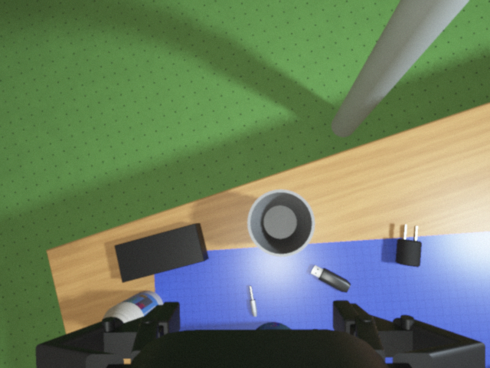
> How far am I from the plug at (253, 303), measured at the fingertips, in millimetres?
290 millimetres
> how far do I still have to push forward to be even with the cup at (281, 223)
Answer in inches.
11.3 inches
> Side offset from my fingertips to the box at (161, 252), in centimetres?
Left: 11.6 centimetres
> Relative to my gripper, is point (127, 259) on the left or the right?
Left
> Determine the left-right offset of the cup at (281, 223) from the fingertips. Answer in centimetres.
Right: 3.5 centimetres
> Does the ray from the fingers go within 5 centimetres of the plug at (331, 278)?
No
